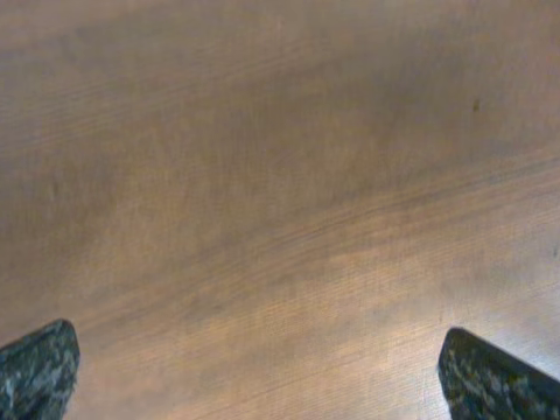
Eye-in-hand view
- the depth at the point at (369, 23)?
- 33.4 cm
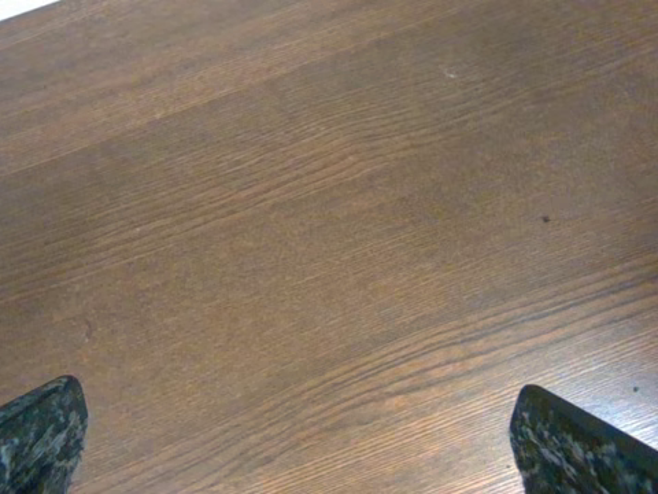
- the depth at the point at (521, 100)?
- 36.1 cm
